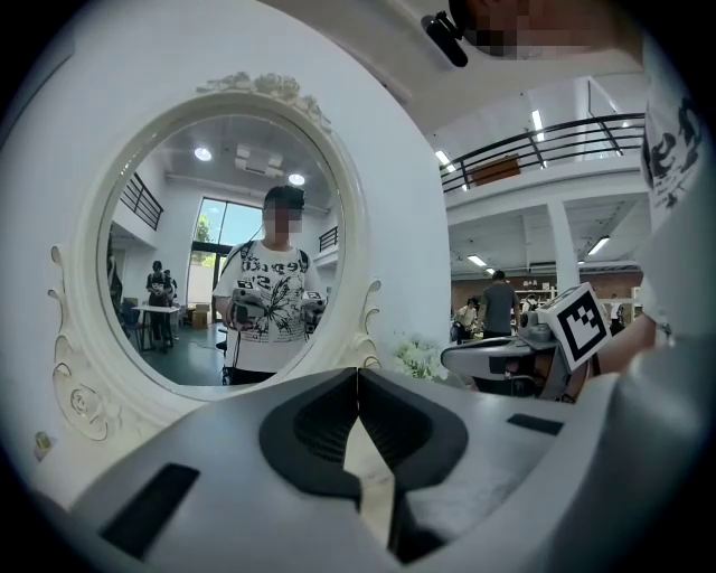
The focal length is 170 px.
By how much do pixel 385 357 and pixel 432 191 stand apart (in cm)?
78.5

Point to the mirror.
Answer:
[223, 269]

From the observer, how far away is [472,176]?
2498 millimetres

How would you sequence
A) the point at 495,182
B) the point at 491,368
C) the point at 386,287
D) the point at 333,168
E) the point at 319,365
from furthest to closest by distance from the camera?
the point at 495,182 > the point at 386,287 > the point at 333,168 > the point at 319,365 > the point at 491,368

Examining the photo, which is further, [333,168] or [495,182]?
[495,182]

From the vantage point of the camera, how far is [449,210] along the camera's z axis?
2586 mm

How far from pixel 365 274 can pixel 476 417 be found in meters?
0.311

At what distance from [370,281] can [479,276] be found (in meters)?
5.902

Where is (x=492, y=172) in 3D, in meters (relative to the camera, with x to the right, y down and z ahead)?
(2.394, -2.029, 2.201)

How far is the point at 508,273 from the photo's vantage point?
4.429 metres

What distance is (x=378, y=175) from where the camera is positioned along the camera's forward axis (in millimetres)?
443

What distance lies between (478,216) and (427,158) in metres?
2.080

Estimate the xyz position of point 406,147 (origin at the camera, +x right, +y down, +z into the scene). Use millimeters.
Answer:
(208, -604, 595)

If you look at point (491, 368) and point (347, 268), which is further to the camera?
point (347, 268)

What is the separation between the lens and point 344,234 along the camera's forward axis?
34.5cm

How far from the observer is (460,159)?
2422 millimetres

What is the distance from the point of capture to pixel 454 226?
2646 millimetres

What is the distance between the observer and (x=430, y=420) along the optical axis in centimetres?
5.2
